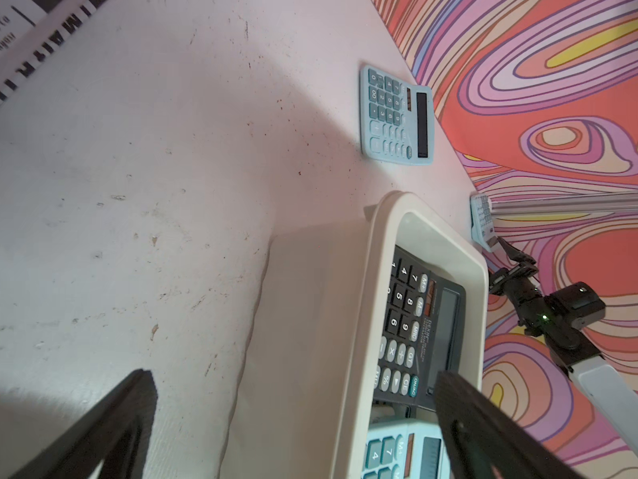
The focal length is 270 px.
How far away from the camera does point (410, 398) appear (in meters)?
0.245

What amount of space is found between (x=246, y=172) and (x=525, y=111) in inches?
23.47

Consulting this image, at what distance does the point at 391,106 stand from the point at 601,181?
64.3cm

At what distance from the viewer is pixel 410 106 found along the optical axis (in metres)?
0.424

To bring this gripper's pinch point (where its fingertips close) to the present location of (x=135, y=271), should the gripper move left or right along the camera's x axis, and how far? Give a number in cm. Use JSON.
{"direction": "left", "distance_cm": 12.6}

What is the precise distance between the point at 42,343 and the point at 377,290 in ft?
0.643

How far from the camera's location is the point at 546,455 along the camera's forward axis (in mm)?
67

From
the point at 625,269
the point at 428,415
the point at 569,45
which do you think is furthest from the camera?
the point at 625,269

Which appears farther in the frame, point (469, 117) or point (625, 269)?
point (625, 269)

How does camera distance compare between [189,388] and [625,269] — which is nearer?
[189,388]

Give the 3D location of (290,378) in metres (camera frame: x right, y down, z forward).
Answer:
(-0.020, 0.088, 0.182)

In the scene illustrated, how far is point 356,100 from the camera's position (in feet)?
1.201

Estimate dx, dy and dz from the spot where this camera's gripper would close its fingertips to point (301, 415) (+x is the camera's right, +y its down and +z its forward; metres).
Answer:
(-0.007, 0.051, 0.067)

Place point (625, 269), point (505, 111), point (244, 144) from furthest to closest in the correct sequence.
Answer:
point (625, 269), point (505, 111), point (244, 144)

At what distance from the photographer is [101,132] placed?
16.9 cm

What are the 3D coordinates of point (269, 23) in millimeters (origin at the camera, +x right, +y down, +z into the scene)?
(-50, -202, 263)

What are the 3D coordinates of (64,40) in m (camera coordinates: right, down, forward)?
(-0.155, -0.113, 0.155)

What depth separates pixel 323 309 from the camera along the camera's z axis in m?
0.173

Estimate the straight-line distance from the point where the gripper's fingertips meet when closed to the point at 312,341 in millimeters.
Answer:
79

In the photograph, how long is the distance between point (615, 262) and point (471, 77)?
55.9 centimetres

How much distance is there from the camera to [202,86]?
216 mm

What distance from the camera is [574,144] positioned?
0.595 metres

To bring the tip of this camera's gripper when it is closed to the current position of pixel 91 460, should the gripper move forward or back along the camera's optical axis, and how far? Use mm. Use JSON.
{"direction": "back", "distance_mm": 36}

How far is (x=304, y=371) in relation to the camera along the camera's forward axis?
172 millimetres

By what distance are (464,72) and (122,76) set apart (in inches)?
21.81

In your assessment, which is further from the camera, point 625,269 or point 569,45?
point 625,269

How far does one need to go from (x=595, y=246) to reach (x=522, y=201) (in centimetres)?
19.3
